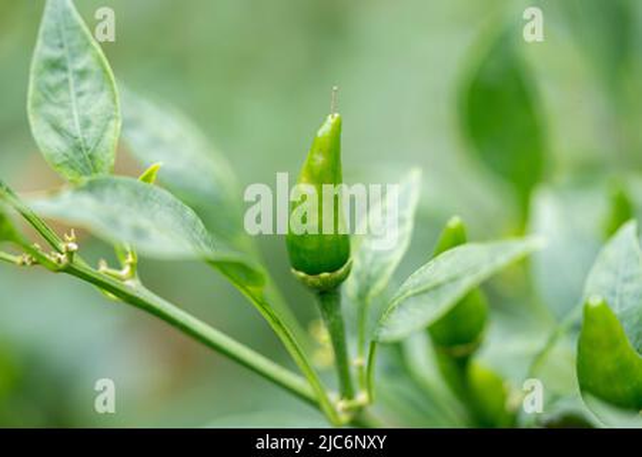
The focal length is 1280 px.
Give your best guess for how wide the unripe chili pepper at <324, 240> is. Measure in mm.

9mm.

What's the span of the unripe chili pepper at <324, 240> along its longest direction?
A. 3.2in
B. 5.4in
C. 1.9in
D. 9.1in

C

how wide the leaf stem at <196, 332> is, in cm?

0.3cm.

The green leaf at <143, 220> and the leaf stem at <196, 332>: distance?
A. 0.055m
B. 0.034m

B

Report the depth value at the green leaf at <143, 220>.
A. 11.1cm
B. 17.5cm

B

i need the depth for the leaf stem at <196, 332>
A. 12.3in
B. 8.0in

B

